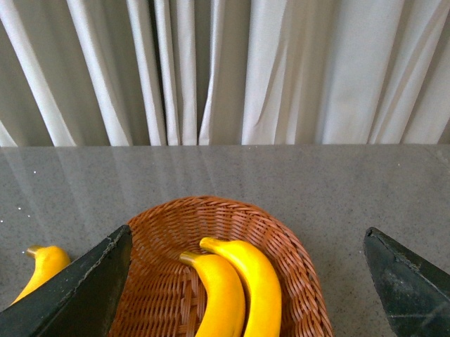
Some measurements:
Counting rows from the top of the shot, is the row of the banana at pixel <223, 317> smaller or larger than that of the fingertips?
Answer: Larger.
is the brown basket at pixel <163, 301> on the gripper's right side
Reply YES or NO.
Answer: NO.
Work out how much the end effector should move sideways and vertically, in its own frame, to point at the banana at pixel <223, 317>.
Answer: 0.4 inches to the left, then 6.5 inches down.
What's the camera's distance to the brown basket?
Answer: 12.0 inches.
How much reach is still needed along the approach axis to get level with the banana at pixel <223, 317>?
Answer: 2.9 inches.
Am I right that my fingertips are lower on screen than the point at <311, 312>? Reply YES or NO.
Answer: NO.
